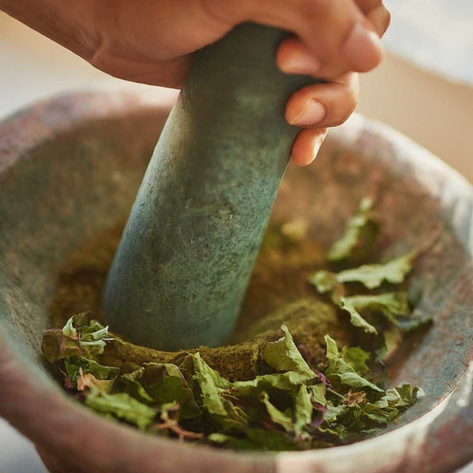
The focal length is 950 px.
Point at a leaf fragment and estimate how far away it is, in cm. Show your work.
Location: (380, 272)
Edges: (337, 280), (412, 264)
Span in pixels = √((412 - 337)² + (280 - 264)²) = 77 px
Physical span ≈ 3.0 cm
Distance = focal length × physical span / span in pixels = 950 × 3.0 / 77 = 37.0 cm
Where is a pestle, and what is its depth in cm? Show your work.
Location: (205, 198)
Edges: (153, 347), (264, 27)
Span in pixels = √((264 - 153)² + (347 - 27)²) = 339 px
Physical span ≈ 10.9 cm
Distance = focal length × physical span / span in pixels = 950 × 10.9 / 339 = 30.5 cm
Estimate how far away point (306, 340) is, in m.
0.34
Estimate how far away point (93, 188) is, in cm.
38.1
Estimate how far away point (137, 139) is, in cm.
38.8
